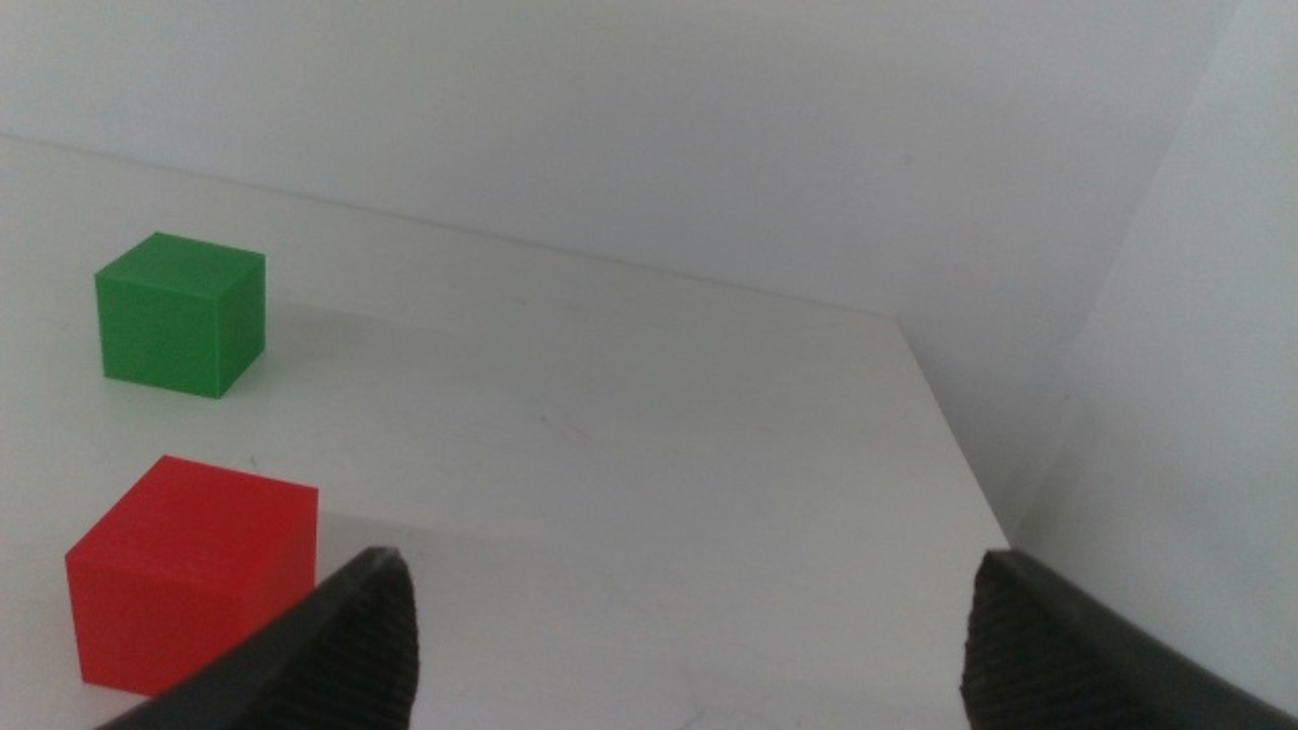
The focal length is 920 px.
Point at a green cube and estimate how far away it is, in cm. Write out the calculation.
Location: (179, 311)
Edge pixels: (165, 387), (194, 240)
Span in pixels = √((194 - 165)² + (387 - 240)²) = 150 px
Actual span ≈ 7.0 cm
Distance from the camera = focal length × actual span / span in pixels = 920 × 7.0 / 150 = 42.9 cm
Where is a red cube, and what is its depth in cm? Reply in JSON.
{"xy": [193, 564], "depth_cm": 26.3}
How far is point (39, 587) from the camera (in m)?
0.297
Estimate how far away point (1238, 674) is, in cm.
47.2
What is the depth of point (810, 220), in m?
0.650
